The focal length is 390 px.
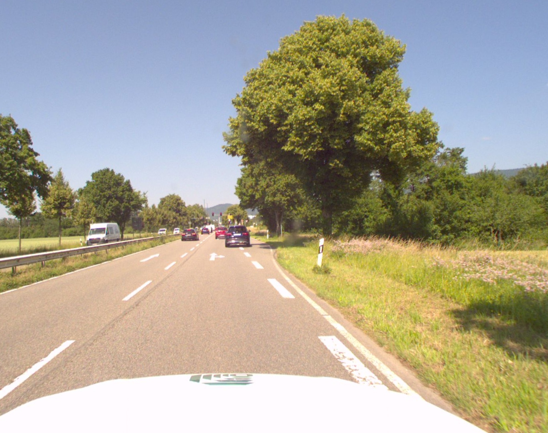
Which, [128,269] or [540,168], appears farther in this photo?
[540,168]

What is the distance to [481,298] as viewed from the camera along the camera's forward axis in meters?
6.95

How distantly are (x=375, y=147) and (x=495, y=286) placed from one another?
15.7 m

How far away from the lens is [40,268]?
1260cm

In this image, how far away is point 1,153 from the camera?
92.8ft

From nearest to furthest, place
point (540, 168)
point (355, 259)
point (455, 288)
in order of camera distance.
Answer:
point (455, 288) → point (355, 259) → point (540, 168)

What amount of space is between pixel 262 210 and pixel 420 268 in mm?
49316

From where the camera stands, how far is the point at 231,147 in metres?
27.9

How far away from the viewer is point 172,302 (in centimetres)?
775

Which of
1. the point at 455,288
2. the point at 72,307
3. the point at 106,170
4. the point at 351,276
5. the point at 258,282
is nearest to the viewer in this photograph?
the point at 72,307

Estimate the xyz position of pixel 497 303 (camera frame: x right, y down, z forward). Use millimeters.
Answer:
(3384, 1334, 6601)

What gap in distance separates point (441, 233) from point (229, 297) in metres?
23.0

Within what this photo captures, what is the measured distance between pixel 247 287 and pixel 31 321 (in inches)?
201

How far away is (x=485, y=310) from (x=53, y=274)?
11913 mm

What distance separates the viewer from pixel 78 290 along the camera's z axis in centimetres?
932

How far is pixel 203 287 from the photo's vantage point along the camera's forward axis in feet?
31.8

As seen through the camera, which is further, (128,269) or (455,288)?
(128,269)

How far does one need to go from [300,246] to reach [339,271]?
47.0 feet

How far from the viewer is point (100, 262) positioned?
1702 centimetres

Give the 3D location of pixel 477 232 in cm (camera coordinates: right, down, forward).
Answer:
(1788, 152, 3830)

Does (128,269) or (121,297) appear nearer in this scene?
(121,297)

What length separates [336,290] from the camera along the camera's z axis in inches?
359

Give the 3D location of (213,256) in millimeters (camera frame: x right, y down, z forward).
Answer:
(-3269, 2086, 20173)
